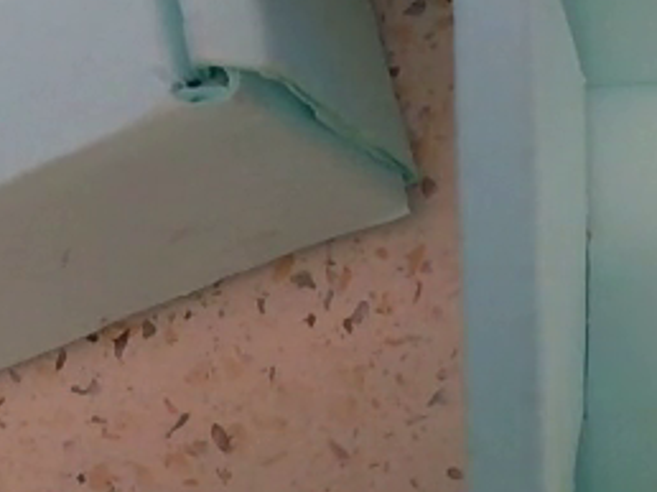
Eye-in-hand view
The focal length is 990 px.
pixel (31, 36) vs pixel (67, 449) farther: pixel (67, 449)
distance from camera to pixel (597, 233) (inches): 4
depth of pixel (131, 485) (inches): 5
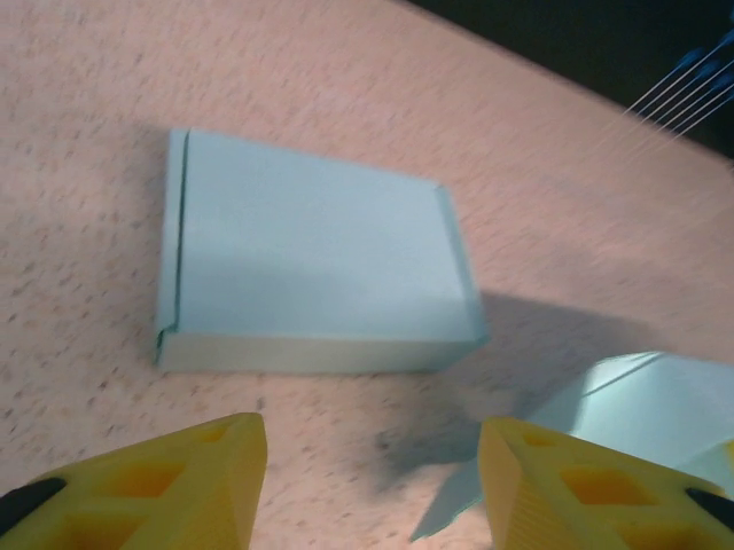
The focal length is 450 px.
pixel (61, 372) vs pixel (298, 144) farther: pixel (298, 144)
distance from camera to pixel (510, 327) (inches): 12
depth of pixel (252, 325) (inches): 7
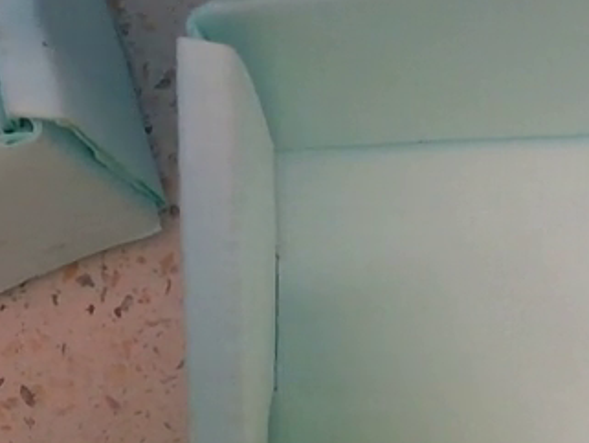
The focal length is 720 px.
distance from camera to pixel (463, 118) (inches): 4
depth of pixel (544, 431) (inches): 4
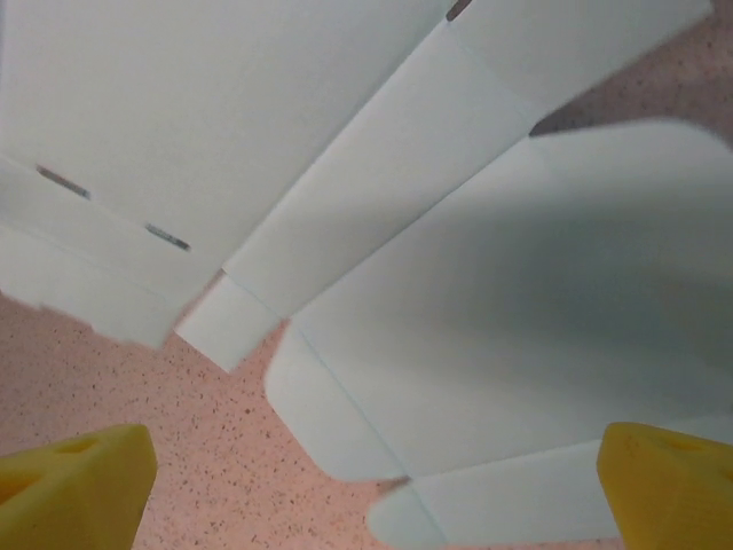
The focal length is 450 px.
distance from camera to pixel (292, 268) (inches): 8
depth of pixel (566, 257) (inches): 6
